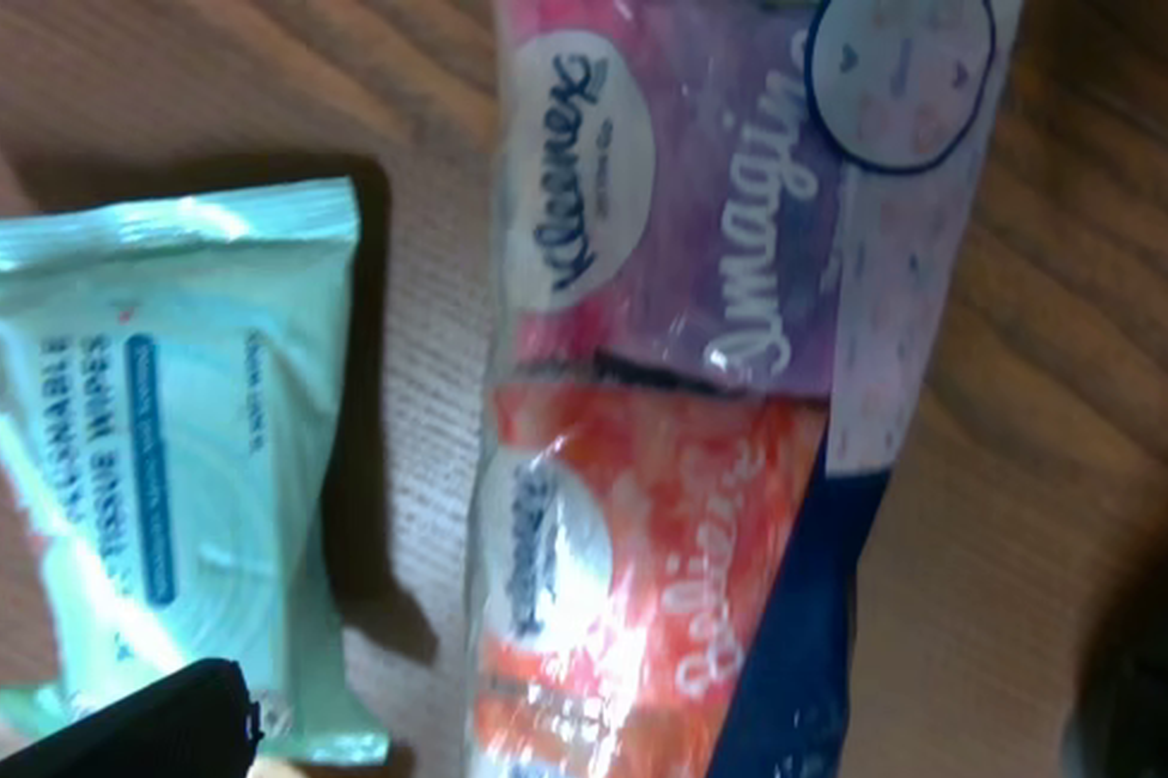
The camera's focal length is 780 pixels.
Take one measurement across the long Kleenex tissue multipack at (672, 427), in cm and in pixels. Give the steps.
Real size ~ 6.2 cm
Edges: (487, 419), (903, 438)
Size in pixels = sqrt((903 - 487)**2 + (438 - 419)**2) = 416 px
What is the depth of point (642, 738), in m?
0.130
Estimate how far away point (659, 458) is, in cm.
11.3
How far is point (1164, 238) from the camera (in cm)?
15.9
